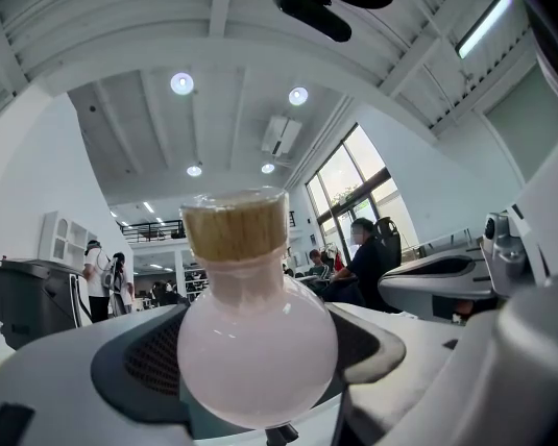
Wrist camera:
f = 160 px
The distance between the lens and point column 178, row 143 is 4.67 metres.
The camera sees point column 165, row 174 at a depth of 5.24 metres.
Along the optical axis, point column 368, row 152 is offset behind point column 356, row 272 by 2.76 metres.
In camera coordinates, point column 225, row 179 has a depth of 6.48 metres.
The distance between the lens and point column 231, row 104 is 4.13 metres.
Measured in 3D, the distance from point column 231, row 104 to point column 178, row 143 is 2.34 metres.
